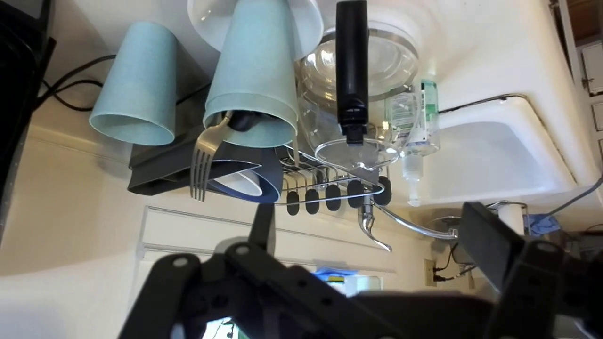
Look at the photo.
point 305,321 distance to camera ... 8 centimeters
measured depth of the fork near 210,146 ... 34 centimeters
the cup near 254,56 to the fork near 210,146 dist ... 10 centimeters
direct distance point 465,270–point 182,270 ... 164 centimeters
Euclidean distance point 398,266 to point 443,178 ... 49 centimeters
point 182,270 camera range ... 10 centimeters
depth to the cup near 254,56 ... 31 centimeters
